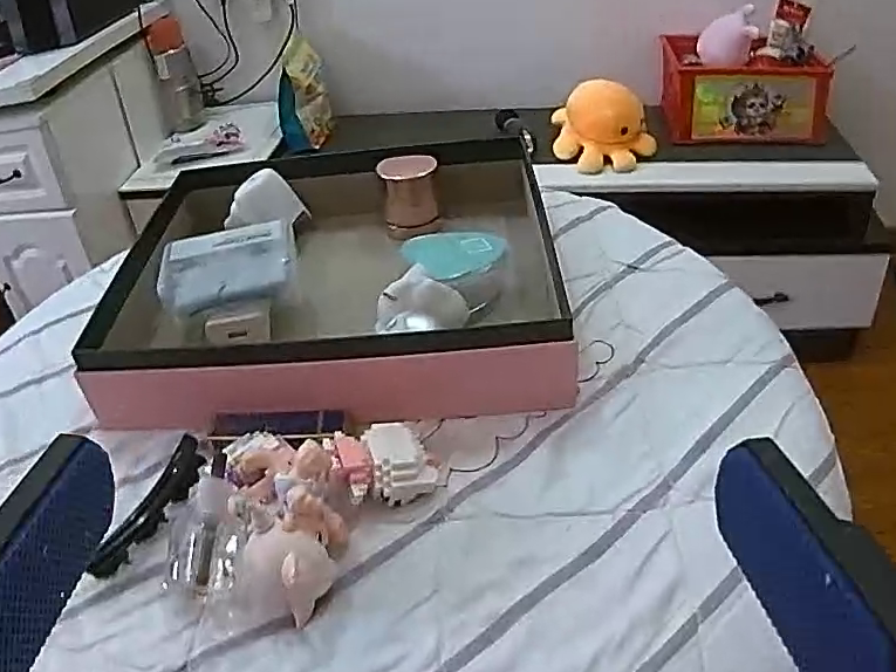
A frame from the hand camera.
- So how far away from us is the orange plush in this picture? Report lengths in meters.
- Approximately 1.25 meters
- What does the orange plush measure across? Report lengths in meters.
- Approximately 0.16 meters
